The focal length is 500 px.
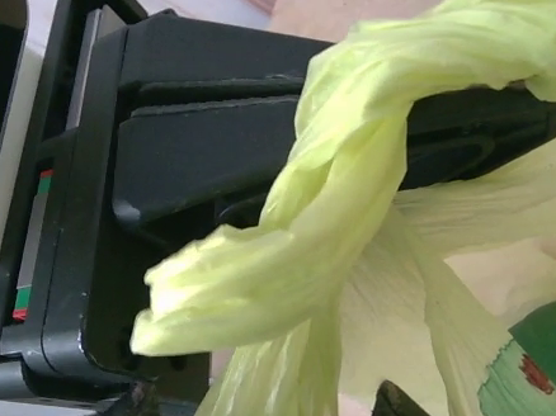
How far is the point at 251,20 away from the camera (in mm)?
737

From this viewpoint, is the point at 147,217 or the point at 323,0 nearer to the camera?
the point at 147,217

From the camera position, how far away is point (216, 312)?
0.241 ft

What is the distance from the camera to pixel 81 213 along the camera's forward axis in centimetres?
8.7

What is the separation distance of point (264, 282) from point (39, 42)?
62.3cm

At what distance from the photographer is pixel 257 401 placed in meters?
0.090

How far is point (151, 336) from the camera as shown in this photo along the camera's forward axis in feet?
0.237

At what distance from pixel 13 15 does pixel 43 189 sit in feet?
0.101

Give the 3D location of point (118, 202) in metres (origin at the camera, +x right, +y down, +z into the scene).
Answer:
(-0.028, -0.001, 0.087)

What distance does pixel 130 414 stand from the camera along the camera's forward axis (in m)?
0.077

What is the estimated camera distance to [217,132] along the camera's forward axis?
89 mm

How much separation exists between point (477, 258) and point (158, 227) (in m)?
0.297

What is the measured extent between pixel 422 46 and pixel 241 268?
1.71 inches

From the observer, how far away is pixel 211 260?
2.92 inches

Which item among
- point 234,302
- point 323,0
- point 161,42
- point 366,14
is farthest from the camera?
point 323,0

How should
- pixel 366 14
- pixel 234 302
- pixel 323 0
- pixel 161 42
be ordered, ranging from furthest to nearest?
pixel 323 0
pixel 366 14
pixel 161 42
pixel 234 302

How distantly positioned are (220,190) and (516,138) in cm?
5.8

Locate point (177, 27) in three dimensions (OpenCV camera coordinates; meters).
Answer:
(-0.020, -0.036, 0.101)

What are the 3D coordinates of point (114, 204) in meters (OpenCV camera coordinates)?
(-0.029, -0.001, 0.087)

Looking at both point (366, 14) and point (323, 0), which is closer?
point (366, 14)

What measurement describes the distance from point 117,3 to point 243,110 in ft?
0.201

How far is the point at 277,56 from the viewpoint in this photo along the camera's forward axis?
0.309ft

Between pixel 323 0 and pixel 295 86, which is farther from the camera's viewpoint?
pixel 323 0
